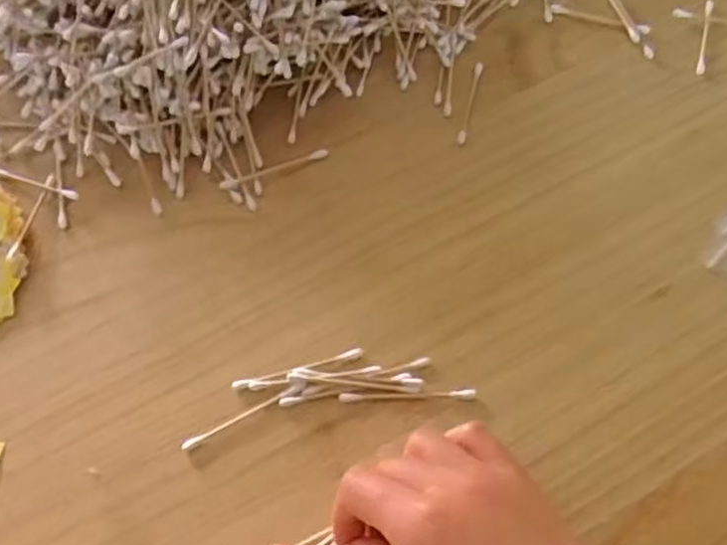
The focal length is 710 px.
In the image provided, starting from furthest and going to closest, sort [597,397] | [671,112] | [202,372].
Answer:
[671,112]
[202,372]
[597,397]

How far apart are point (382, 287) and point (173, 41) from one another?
0.677ft

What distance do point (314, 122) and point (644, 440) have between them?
289 millimetres

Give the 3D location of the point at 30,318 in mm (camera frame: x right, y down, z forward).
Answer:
(-197, 27, 436)

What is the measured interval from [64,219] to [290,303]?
0.530 ft

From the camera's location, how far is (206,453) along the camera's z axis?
38.1cm

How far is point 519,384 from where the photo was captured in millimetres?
377

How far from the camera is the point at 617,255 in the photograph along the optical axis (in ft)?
1.338

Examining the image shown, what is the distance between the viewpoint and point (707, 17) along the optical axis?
492 mm

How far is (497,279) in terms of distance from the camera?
41.0 cm

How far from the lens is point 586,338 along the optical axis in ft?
1.261

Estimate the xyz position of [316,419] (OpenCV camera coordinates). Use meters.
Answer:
(-0.025, 0.079, 0.382)

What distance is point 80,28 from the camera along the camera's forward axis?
48.6 cm

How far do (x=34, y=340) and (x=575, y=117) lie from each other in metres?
0.363

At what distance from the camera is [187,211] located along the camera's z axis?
1.512ft

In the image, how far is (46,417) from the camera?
0.406 meters

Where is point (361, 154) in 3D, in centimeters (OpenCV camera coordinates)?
(-0.1, -7.8, 46.7)

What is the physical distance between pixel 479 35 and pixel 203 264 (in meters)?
0.256

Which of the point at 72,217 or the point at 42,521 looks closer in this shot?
the point at 42,521

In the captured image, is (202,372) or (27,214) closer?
(202,372)

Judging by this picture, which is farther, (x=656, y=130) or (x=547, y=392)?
(x=656, y=130)

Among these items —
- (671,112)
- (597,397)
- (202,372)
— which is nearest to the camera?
(597,397)

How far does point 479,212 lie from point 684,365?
0.148 metres
